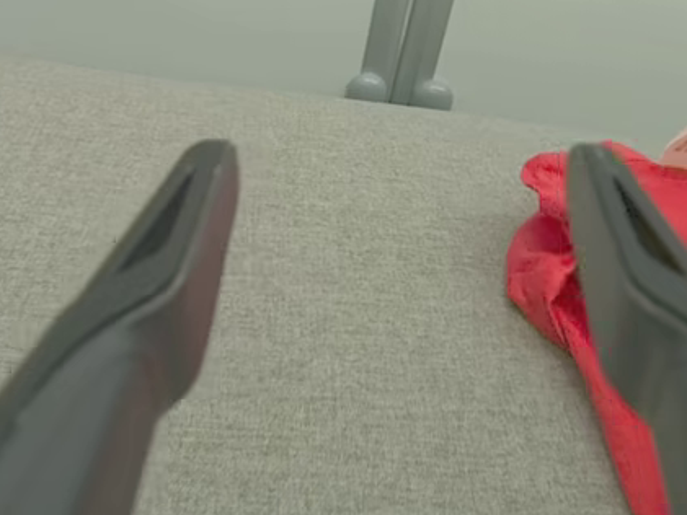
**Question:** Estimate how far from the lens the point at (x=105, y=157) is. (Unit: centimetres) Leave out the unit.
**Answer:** 34

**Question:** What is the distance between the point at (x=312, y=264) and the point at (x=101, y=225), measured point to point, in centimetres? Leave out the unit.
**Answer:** 8

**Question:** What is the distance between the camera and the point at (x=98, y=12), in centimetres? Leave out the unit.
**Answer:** 69

